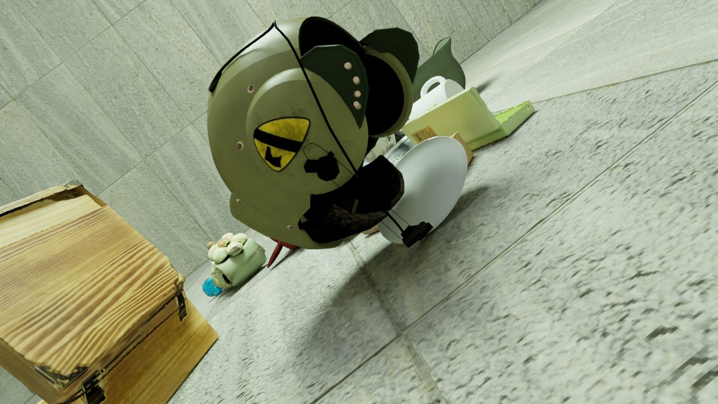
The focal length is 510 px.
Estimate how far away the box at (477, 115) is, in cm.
75.3
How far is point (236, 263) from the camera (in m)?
1.123
